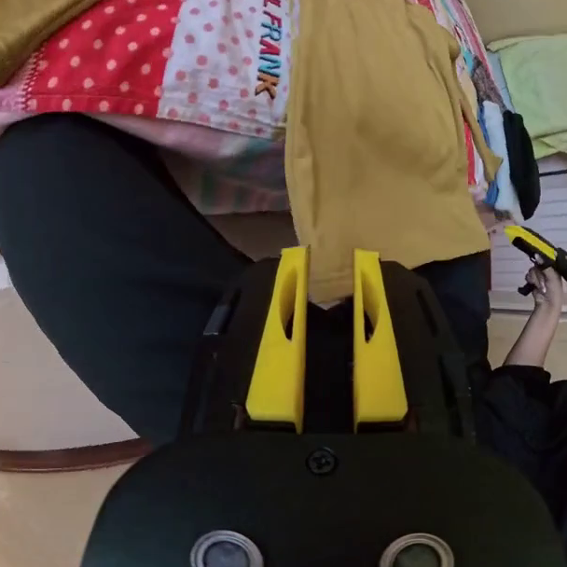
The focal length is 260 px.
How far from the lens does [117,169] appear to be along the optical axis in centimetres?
19.0

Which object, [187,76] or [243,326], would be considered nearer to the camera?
[243,326]

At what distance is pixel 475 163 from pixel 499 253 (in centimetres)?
260.0

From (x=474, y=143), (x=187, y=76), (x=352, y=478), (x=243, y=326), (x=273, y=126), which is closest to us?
(x=352, y=478)

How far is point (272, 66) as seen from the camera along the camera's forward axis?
0.210 meters

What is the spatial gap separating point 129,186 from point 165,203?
0.038 meters

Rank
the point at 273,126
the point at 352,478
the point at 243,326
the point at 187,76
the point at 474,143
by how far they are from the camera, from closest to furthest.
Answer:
the point at 352,478 → the point at 243,326 → the point at 187,76 → the point at 273,126 → the point at 474,143

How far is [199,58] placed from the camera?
0.174 m

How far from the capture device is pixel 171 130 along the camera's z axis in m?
0.216

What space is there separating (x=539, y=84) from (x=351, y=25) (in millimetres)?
2480

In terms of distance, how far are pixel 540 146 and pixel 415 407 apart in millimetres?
2767

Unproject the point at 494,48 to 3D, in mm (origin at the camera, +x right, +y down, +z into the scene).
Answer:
(1762, -2070, 1186)

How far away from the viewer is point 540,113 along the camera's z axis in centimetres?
114.5

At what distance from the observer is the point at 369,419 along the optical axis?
0.062 meters

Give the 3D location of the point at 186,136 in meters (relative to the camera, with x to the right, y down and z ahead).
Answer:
(-0.102, -0.142, 0.233)

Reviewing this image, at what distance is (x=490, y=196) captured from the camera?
2.090ft

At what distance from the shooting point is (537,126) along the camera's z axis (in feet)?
3.974

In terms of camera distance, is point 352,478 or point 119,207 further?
point 119,207

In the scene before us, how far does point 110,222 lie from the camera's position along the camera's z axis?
183 millimetres

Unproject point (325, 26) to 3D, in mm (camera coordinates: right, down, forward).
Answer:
(35, -303, 217)

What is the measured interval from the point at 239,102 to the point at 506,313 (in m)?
2.302

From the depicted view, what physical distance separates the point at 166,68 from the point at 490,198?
90.4 centimetres

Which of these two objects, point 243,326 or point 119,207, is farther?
point 119,207
